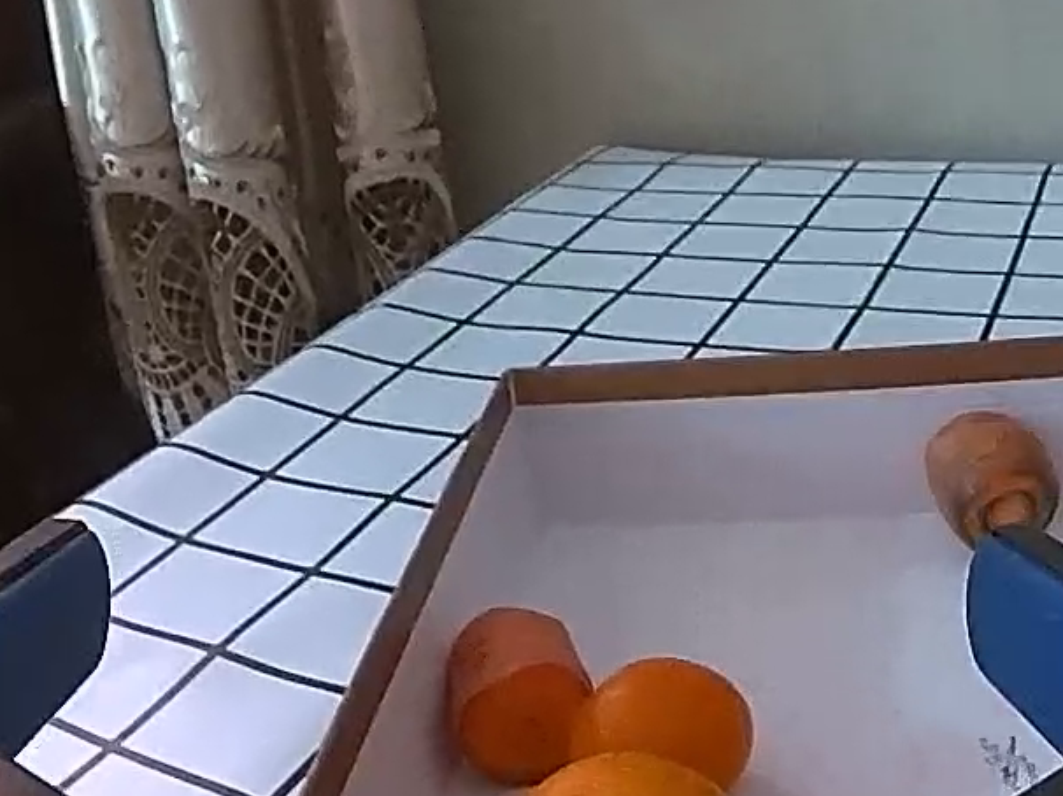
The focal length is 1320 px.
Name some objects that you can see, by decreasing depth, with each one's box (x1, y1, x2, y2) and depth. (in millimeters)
- reddish-brown fruit: [924, 410, 1059, 544]; 290 mm
- reddish-brown fruit: [446, 607, 591, 785]; 238 mm
- orange fruit: [568, 657, 754, 789]; 224 mm

